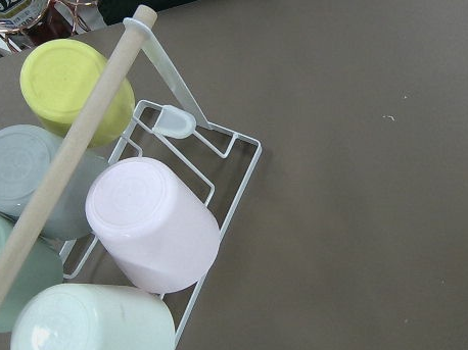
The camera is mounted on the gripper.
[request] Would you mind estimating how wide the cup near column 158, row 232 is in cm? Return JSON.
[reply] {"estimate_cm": 6.2}
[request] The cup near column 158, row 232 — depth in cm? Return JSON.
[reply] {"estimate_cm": 28.0}
